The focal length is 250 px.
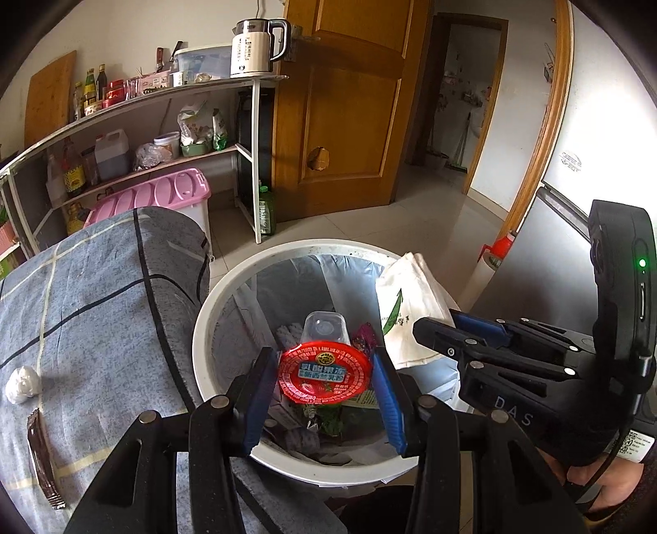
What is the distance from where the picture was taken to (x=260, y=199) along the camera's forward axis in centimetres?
100.6

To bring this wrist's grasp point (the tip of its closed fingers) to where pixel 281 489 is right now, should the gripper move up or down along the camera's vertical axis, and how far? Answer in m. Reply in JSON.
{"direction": "down", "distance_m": 0.099}

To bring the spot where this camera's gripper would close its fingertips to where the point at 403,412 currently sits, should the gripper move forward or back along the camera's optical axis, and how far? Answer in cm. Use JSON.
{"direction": "back", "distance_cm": 5.9}

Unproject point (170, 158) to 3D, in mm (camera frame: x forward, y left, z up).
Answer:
(848, 680, 565)

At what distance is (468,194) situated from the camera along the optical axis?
204.6 centimetres

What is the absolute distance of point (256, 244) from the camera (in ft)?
3.628

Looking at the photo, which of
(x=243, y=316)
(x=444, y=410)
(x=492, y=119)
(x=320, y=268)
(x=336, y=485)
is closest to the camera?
(x=444, y=410)

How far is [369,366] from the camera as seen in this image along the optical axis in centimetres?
11.1

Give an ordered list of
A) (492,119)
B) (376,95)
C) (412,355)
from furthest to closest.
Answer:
(492,119) > (376,95) > (412,355)

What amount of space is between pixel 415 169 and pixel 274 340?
8.451 ft

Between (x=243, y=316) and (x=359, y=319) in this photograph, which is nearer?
(x=243, y=316)

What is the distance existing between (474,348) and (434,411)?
0.207 ft

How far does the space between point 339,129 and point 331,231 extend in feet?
1.701

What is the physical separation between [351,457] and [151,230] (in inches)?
13.87

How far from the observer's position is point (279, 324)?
31.8 cm

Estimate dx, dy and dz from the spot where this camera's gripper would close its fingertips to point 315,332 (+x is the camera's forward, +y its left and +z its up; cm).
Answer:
(-0.5, 0.5, 1.2)

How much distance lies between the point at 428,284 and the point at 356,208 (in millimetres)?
1352

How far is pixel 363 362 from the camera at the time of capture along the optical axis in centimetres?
11.0

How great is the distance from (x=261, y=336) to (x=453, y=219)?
1.720 meters

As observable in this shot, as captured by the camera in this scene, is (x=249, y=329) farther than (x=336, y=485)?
Yes

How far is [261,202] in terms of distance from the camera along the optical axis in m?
1.018

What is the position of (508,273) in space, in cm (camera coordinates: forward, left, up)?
(52.1, -46.5, 3.6)

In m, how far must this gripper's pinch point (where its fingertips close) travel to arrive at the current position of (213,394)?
0.084

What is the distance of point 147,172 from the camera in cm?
80.0

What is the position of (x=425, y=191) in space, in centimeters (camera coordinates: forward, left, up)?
(187.4, -82.9, 79.6)

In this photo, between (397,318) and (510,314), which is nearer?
(397,318)

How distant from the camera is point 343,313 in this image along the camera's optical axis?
321 millimetres
